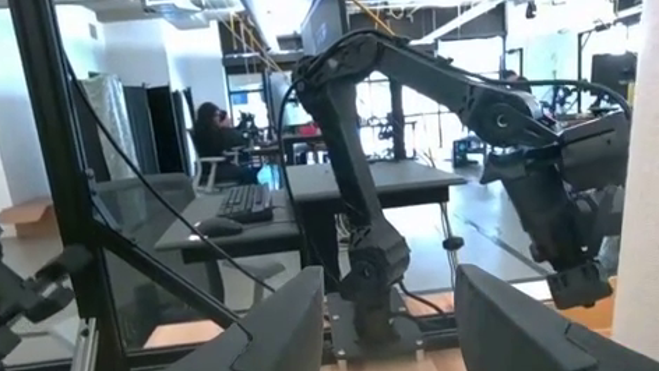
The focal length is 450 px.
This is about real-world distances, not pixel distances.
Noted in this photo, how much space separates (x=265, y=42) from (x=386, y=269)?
4605mm

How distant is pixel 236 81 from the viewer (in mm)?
4888

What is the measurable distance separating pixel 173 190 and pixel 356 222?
1.214 meters

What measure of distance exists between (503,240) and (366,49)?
3.303 meters

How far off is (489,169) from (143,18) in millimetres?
5001

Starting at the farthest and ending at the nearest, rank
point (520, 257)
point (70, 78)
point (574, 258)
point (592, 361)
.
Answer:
1. point (520, 257)
2. point (70, 78)
3. point (574, 258)
4. point (592, 361)

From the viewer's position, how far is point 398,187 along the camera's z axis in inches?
45.00

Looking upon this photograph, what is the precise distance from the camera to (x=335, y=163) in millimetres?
614

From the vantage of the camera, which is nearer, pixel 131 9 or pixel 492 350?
pixel 492 350

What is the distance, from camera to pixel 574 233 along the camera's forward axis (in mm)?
457

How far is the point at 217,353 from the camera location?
2.46 inches

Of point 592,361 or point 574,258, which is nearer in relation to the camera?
point 592,361

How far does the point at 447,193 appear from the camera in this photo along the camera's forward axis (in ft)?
3.784

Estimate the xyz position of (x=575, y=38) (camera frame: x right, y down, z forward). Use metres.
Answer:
(2.512, -1.497, 4.506)

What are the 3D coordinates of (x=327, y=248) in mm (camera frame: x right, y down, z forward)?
(-4, 158, 1115)

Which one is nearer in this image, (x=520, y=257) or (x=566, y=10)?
(x=520, y=257)

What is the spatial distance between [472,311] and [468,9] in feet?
17.019

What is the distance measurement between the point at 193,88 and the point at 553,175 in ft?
15.781

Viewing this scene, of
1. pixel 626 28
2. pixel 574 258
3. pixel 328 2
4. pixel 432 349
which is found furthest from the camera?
pixel 626 28

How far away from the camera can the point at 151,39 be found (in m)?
4.752

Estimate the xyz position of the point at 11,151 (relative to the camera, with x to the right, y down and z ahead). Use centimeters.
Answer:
(-319.9, -34.0, 466.4)

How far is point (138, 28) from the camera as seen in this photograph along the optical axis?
4731 millimetres

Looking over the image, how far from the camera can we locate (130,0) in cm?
467.5
